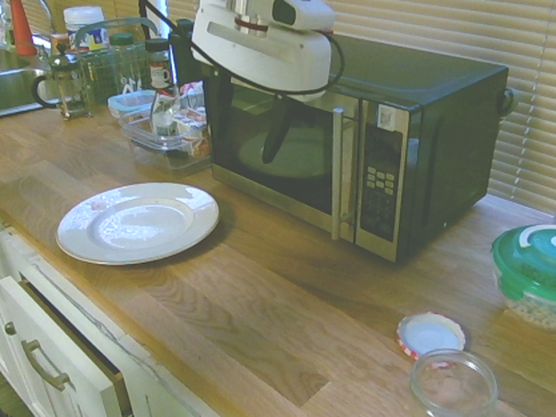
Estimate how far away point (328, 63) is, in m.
0.597
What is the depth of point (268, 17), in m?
0.574
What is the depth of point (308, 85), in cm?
58.6
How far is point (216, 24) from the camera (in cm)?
64.8
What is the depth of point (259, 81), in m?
0.630
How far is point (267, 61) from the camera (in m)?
0.614
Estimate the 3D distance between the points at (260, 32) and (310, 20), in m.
0.070
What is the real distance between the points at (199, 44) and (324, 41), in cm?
17.9
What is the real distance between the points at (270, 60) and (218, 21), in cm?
9.3
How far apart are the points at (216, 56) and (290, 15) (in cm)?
13.9
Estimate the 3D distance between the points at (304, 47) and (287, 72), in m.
0.042
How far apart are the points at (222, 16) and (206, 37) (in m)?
0.039
